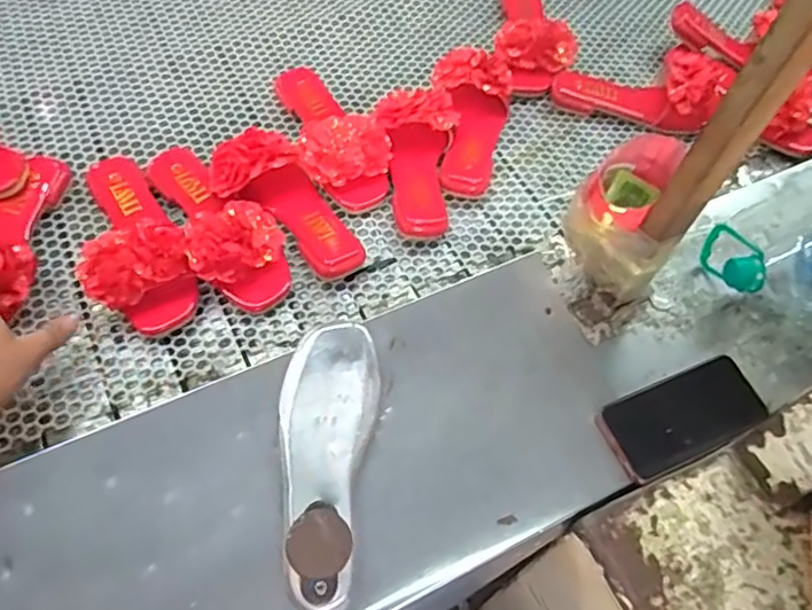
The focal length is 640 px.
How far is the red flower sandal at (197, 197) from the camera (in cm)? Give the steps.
Edge pixels: (151, 160), (278, 302)
Physical size ≈ 21.1 cm
Size in the image = √((278 − 151)² + (302 − 160)²) = 191 px
Distance = focal length × physical size / size in the image = 640 × 21.1 / 191 = 70.7 cm
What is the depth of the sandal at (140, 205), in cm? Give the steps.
Edge pixels: (126, 157), (157, 335)
Physical size ≈ 19.5 cm
Size in the image = √((157 − 126)² + (335 − 157)²) = 181 px
Distance = focal length × physical size / size in the image = 640 × 19.5 / 181 = 69.0 cm
